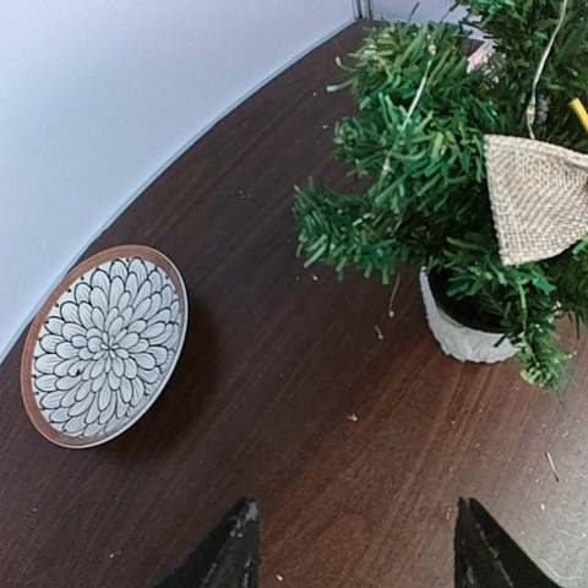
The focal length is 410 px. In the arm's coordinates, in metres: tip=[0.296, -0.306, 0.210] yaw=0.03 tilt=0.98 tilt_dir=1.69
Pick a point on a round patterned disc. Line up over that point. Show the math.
Round patterned disc: pixel (107, 333)
Where the gripper would land: (394, 527)
Gap right in the picture ≈ -0.273 m
Gap up in the picture ≈ 0.159 m
Picture right, in the arm's axes = (cos(yaw), sin(yaw)) = (cos(0.03), sin(0.03)) = (1.000, 0.030)
Picture up, in the arm's axes = (-sin(yaw), cos(yaw)) = (-0.030, 1.000)
Move = gap right × picture right + gap up × picture up = -0.273 × (1.000, 0.030) + 0.159 × (-0.030, 1.000) = (-0.278, 0.151) m
Target = tip + move = (0.296, -0.306) + (-0.278, 0.151) = (0.018, -0.155) m
Length of the move = √((-0.278)² + 0.151²) = 0.316 m
Lined up already (within 0.02 m)? 0.316 ≥ 0.02, so no
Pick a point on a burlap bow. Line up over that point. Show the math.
Burlap bow: pixel (551, 190)
Where the gripper would land: (394, 527)
Gap right in the picture ≈ 0.064 m
Gap up in the picture ≈ 0.087 m
Picture right, in the arm's axes = (cos(yaw), sin(yaw)) = (cos(0.03), sin(0.03)) = (1.000, 0.030)
Picture up, in the arm's axes = (-sin(yaw), cos(yaw)) = (-0.030, 1.000)
Move = gap right × picture right + gap up × picture up = 0.064 × (1.000, 0.030) + 0.087 × (-0.030, 1.000) = (0.061, 0.089) m
Target = tip + move = (0.296, -0.306) + (0.061, 0.089) = (0.357, -0.217) m
Length of the move = √(0.061² + 0.089²) = 0.108 m
Lined up already (within 0.02 m)? 0.108 ≥ 0.02, so no
